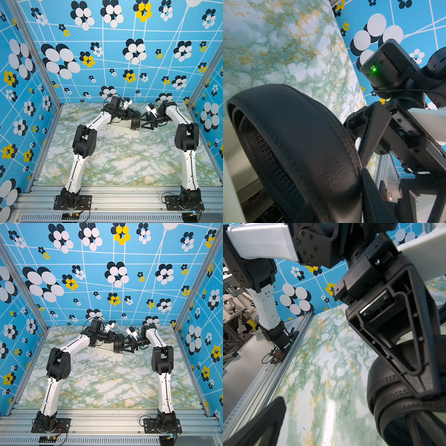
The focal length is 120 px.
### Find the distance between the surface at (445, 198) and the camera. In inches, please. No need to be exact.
5 in.

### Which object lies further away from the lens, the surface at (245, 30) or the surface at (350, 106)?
The surface at (350, 106).

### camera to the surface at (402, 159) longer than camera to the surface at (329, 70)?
No.

